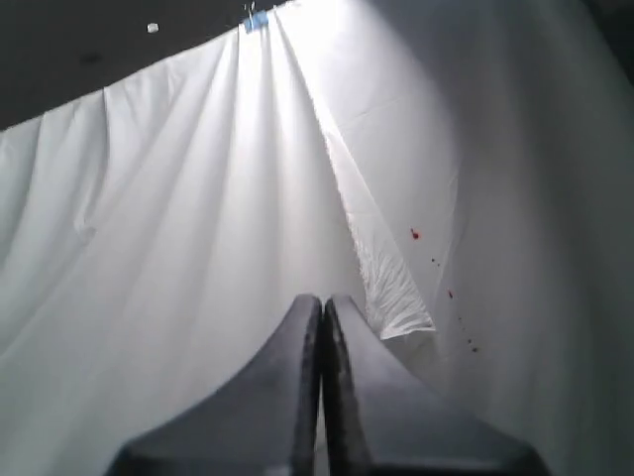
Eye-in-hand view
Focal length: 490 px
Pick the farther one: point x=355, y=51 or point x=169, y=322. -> Point x=355, y=51
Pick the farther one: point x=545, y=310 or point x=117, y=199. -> Point x=117, y=199
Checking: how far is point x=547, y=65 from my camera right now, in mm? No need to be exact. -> Roughly 971 millimetres
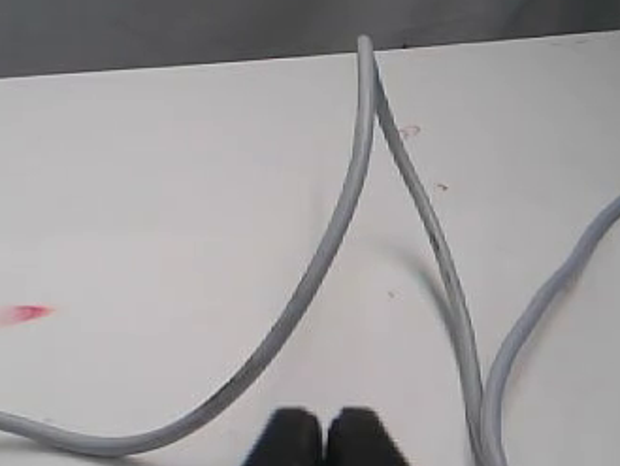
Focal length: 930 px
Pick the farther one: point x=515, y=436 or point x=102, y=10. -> Point x=102, y=10
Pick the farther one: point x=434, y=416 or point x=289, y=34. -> Point x=289, y=34
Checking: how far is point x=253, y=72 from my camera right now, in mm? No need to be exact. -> Roughly 674 millimetres
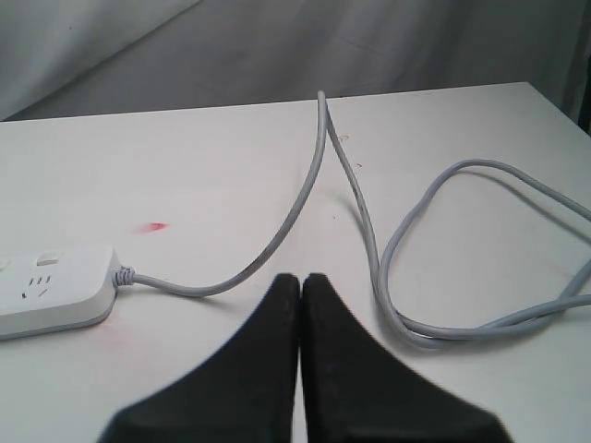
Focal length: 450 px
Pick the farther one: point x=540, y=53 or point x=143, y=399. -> Point x=540, y=53
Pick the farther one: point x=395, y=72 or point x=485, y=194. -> Point x=395, y=72
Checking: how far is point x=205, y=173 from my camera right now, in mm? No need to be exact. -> Roughly 527 millimetres
